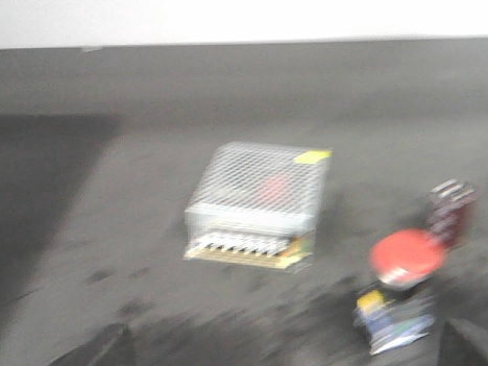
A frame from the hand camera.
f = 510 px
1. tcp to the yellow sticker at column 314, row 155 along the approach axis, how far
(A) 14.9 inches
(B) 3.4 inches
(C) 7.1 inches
A
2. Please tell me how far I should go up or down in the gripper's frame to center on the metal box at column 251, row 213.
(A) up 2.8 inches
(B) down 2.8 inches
B
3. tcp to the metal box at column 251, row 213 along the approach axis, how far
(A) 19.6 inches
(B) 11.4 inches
B
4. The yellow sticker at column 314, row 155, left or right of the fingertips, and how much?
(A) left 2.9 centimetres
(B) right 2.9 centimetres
B
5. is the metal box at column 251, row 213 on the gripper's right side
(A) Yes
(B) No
B
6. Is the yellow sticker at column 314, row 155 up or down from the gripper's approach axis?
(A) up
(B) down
B
